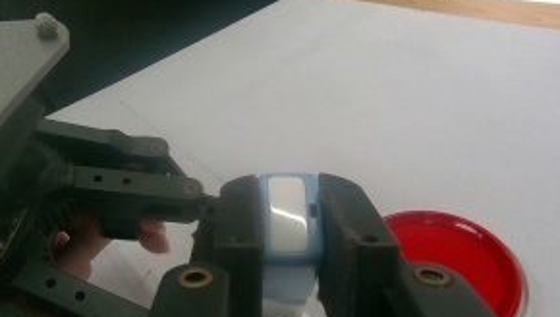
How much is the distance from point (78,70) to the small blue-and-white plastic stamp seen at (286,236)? ~45.6 inches
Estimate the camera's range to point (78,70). ~42.8 inches
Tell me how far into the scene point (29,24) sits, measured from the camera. ~4.2 inches
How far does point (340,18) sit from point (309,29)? ~1.5 inches
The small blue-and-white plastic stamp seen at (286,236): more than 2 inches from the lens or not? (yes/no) Yes
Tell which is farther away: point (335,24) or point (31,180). Point (335,24)
